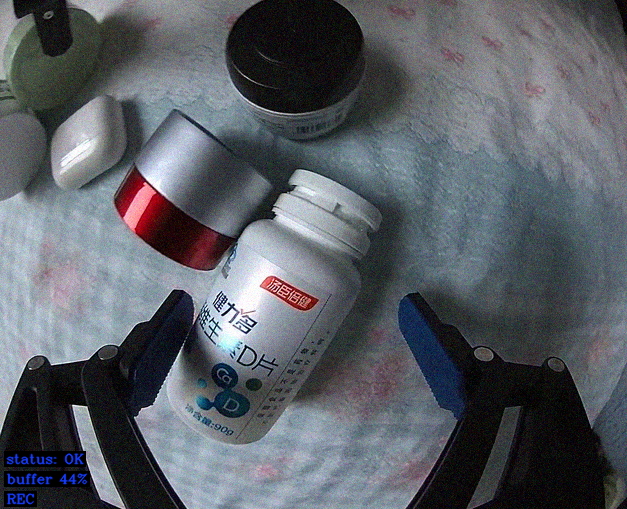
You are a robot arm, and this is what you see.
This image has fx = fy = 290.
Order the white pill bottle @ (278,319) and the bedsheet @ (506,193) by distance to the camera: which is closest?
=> The white pill bottle
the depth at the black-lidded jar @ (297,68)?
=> 80 millimeters
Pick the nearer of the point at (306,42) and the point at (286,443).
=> The point at (306,42)
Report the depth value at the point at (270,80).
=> 80 millimeters
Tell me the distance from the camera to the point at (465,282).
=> 134 millimeters
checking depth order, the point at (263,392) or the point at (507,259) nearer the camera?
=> The point at (263,392)
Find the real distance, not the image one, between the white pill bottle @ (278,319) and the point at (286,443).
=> 108 millimeters
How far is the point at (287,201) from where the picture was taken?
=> 97 millimeters
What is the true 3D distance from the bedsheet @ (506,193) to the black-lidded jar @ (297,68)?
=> 125 millimeters
